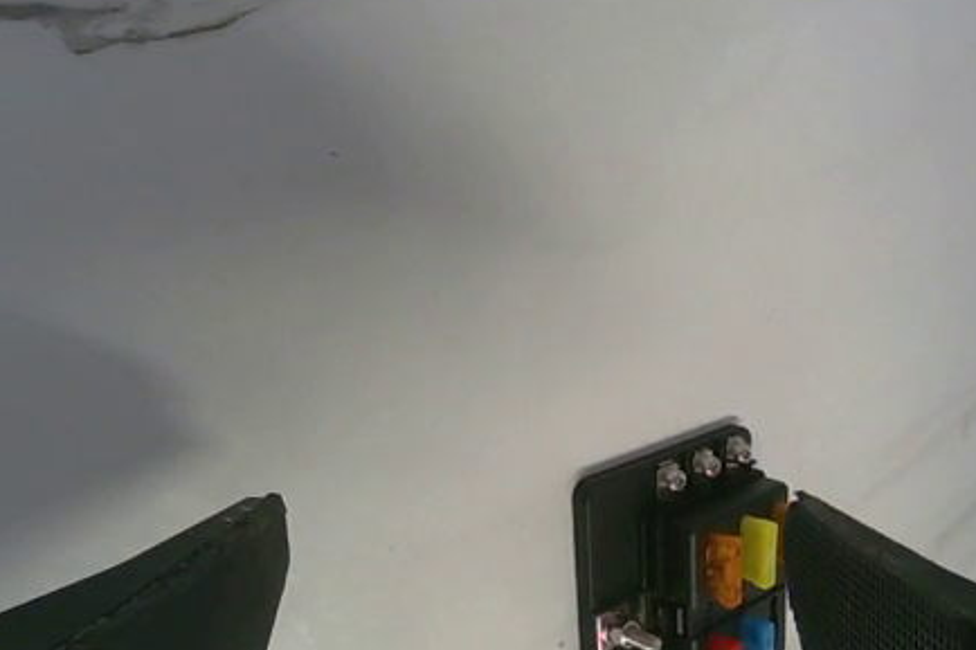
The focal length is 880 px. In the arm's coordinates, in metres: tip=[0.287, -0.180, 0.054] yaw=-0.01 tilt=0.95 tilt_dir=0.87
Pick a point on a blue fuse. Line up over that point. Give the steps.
Blue fuse: pixel (761, 633)
Where the gripper would land: (359, 456)
Offset right in the image ≈ 0.106 m
Offset up in the image ≈ -0.063 m
Image right, in the arm's axes = (cos(yaw), sin(yaw)) = (cos(-0.01), sin(-0.01)) = (1.000, -0.010)
Image up, in the arm's axes = (-sin(yaw), cos(yaw)) = (0.010, 1.000)
Move = offset right × image right + offset up × image up = 0.106 × (1.000, -0.010) + (-0.063) × (0.010, 1.000) = (0.105, -0.064) m
Target = tip + move = (0.287, -0.180) + (0.105, -0.064) = (0.392, -0.244) m
Length of the move = √(0.105² + (-0.064)²) = 0.123 m
Lined up before moving (within 0.02 m)? 0.123 ≥ 0.02, so no
